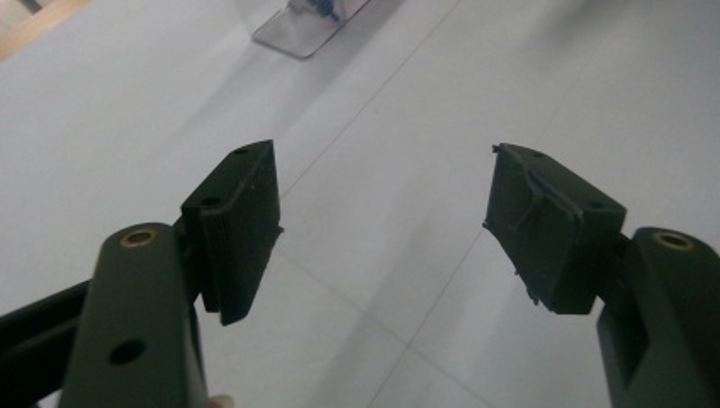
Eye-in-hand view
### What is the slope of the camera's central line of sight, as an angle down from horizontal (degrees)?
59

